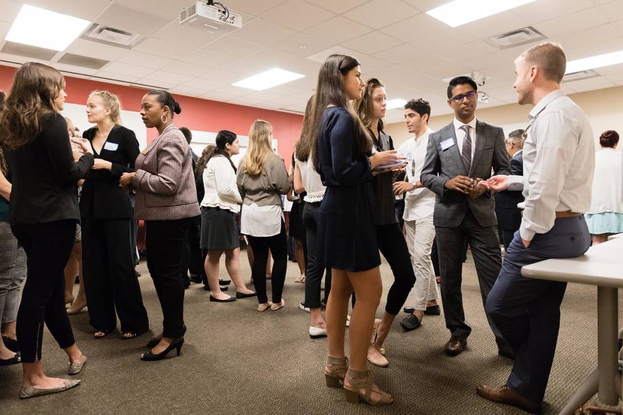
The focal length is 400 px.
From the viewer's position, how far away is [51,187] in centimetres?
183

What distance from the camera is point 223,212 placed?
11.3ft

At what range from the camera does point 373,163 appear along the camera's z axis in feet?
5.49

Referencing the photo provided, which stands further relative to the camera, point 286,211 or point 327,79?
point 286,211

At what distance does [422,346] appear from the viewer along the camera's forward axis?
2439 mm

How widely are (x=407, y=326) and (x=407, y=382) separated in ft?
2.48

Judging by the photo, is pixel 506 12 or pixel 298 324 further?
pixel 506 12

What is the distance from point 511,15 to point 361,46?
68.8 inches

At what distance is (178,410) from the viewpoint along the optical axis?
5.71ft

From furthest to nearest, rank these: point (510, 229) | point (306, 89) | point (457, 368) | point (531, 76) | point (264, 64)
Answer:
point (306, 89), point (264, 64), point (510, 229), point (457, 368), point (531, 76)

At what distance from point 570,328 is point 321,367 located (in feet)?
6.11

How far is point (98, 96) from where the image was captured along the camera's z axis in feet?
8.07

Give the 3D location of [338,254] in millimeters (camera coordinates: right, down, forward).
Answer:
(111, 196, 1653)

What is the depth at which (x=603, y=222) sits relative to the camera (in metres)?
4.63

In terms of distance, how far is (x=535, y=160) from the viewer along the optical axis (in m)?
1.44

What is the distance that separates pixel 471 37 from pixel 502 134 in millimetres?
3282

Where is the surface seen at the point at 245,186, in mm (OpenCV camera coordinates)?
(-526, -170, 3162)

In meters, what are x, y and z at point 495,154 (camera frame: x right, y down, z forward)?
(1.05, -0.30, 2.27)

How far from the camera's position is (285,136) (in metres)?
9.80

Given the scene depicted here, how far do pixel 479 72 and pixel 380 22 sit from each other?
112 inches

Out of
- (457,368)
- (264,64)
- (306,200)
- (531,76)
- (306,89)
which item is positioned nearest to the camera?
(531,76)

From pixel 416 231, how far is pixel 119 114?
2.19m

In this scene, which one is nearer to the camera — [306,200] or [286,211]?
[306,200]
